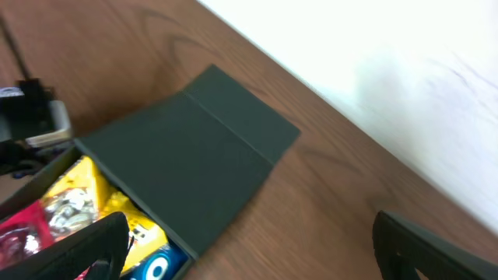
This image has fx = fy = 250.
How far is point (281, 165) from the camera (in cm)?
39.8
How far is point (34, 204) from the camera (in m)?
0.293
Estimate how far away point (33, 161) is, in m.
0.325
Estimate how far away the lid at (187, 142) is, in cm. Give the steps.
Real size ≈ 20.1 cm
Opposite edges: (147, 108), (250, 197)
Size in the image = √((250 - 147)² + (197 - 108)²) = 136 px
Depth = focal length × real size / size in the image = 250 × 20.1 / 136 = 36.9 cm
